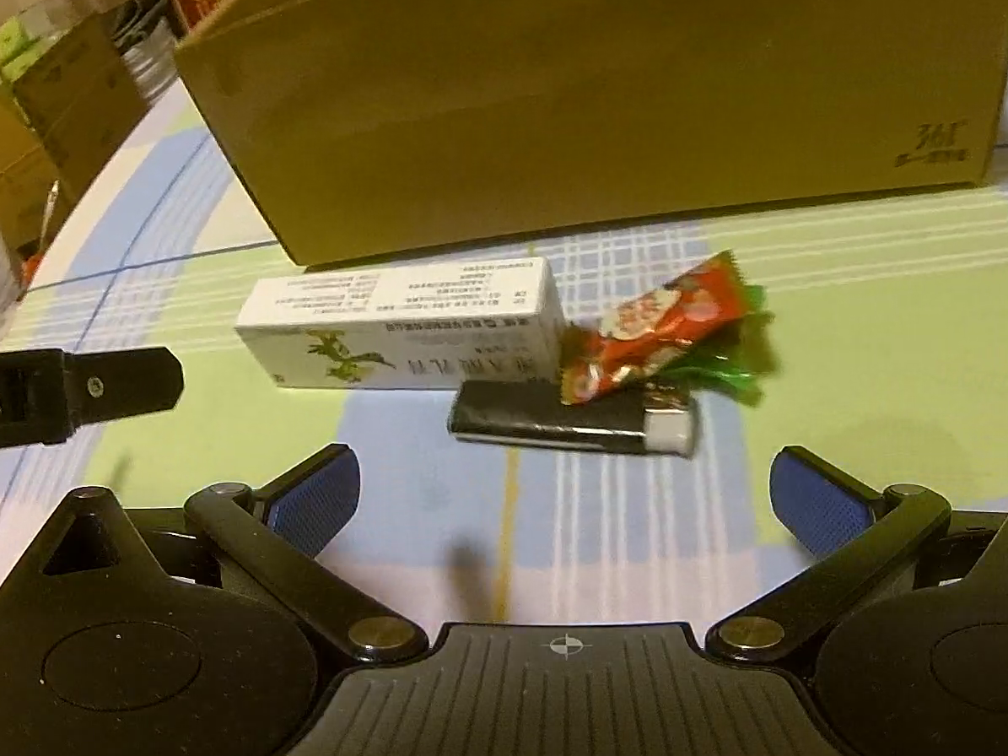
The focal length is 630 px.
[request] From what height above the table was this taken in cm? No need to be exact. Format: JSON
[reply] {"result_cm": 18}
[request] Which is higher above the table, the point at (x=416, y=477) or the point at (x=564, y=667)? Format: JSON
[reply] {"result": "point at (x=564, y=667)"}
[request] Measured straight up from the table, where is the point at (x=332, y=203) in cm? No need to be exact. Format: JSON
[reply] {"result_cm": 4}
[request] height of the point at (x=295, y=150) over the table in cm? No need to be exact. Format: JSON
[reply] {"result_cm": 7}
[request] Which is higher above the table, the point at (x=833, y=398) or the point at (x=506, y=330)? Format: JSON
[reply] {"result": "point at (x=506, y=330)"}
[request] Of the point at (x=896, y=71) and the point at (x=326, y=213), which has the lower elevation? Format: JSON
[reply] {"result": "point at (x=326, y=213)"}
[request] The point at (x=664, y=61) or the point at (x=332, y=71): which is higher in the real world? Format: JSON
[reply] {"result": "point at (x=332, y=71)"}
